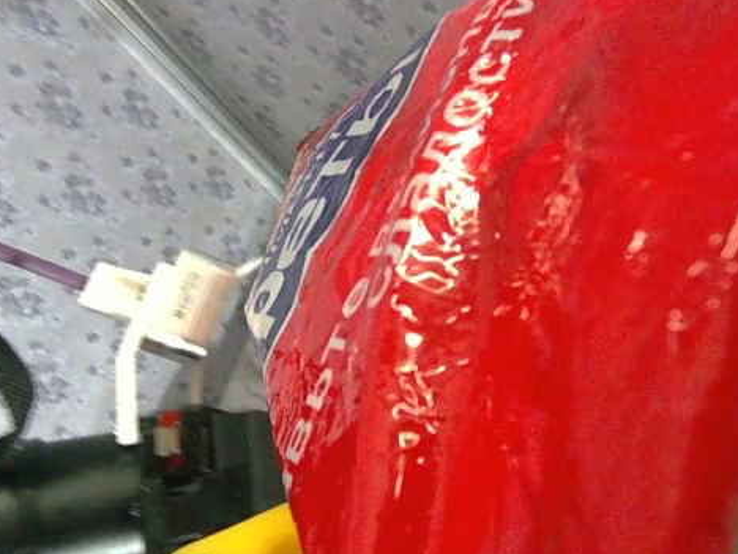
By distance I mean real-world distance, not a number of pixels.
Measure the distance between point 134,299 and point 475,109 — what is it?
0.214 metres

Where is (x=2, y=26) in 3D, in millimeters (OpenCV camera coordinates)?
(-330, -227, 572)

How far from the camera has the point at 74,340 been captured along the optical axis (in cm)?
63.8

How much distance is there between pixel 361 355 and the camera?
64 mm

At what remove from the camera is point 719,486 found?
0.050 m

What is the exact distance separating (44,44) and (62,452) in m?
0.504

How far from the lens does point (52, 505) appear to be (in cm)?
22.4

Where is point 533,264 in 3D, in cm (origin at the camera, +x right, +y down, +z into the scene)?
(1.6, -0.1, 6.0)

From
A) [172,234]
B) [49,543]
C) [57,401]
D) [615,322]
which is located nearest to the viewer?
[615,322]

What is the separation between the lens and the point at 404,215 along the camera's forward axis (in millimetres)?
67

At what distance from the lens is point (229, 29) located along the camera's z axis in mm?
644

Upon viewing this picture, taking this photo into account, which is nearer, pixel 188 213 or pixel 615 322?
pixel 615 322

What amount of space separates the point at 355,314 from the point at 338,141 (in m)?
0.046

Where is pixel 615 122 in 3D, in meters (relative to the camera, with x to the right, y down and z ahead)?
(0.025, -0.015, 0.059)

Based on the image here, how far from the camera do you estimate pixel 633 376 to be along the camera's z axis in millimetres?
53

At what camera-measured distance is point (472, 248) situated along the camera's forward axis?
64 mm

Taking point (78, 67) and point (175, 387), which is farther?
point (175, 387)

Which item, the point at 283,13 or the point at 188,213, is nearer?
the point at 283,13

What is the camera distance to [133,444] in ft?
0.781

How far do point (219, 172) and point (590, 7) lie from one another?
2.448 ft

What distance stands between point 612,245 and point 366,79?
61.8cm

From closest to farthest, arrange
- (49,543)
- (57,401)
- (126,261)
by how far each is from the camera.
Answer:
(49,543) < (57,401) < (126,261)
